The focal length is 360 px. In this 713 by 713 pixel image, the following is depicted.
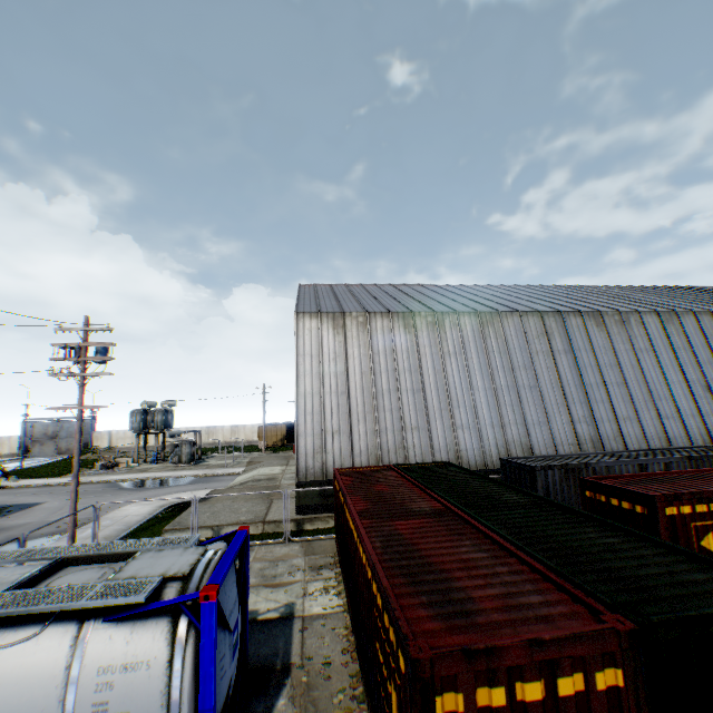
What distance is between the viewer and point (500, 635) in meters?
4.06

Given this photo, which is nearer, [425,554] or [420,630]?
[420,630]

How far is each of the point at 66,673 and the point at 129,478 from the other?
1328 inches

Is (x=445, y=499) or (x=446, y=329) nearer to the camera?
(x=445, y=499)

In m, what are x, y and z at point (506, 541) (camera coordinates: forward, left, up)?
(6.50, -2.73, -3.38)

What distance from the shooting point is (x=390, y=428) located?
19.5 m

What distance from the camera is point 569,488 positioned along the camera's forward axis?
46.7 feet

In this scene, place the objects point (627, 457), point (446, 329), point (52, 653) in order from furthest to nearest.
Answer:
point (446, 329) → point (627, 457) → point (52, 653)

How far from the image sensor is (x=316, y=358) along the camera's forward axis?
20484 millimetres

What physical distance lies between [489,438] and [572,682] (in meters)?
17.0

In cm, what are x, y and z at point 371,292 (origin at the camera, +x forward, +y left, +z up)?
(2952, -125, 530)

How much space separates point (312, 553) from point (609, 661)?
11.9 m

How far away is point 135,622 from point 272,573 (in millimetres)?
8041

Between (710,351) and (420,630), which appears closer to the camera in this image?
(420,630)

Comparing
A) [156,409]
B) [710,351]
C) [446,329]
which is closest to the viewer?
[446,329]

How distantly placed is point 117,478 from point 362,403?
2778 centimetres

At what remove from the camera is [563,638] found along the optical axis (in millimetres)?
3840

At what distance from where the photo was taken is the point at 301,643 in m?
8.58

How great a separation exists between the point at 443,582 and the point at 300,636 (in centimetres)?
563

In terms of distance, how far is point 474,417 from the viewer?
20266 millimetres

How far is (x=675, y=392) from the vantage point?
2241 cm

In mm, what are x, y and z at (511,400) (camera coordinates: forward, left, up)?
(20922, -9121, -2583)

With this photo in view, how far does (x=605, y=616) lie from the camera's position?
4.15 m
